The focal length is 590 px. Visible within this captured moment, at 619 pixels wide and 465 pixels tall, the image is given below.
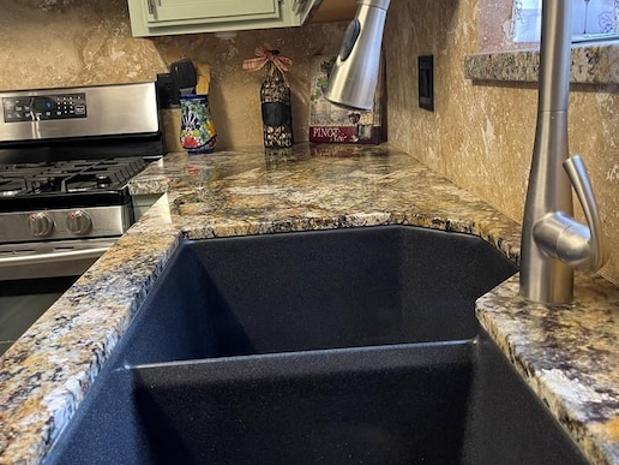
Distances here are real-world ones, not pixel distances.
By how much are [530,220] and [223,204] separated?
0.74 meters

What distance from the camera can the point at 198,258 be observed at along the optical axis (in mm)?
1031

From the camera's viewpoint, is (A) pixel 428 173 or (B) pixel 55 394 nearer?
(B) pixel 55 394

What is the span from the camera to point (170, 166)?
1861 mm

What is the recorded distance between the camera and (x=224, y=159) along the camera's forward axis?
77.1 inches

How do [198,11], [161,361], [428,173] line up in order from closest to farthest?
1. [161,361]
2. [428,173]
3. [198,11]

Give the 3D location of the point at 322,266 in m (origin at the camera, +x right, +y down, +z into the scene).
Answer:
(0.02, 0.06, 1.06)

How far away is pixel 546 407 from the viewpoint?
486 millimetres

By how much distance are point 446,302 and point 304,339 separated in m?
0.26

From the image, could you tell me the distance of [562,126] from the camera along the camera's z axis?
57 cm

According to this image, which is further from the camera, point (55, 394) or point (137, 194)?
point (137, 194)

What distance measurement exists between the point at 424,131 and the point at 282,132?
0.74 metres

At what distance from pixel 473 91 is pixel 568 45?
1.79 ft

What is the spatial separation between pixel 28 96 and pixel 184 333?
1.53m

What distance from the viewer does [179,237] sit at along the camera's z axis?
101 cm

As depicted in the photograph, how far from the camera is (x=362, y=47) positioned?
1.75 ft

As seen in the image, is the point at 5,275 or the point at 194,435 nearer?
the point at 194,435

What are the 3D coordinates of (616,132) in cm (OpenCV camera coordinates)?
(33, -11, 64)

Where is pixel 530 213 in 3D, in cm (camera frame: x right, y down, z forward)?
(22, -2, 59)

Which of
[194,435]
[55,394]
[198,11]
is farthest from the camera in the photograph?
[198,11]

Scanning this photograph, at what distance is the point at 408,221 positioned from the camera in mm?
1046

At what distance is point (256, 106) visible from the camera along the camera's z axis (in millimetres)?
2252

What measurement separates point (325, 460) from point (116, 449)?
0.78ft
